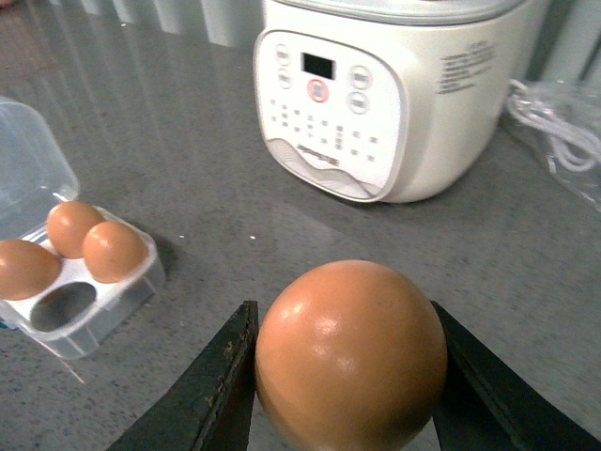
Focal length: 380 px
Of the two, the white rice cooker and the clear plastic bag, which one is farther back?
the clear plastic bag
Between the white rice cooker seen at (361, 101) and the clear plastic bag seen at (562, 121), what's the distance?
~27 centimetres
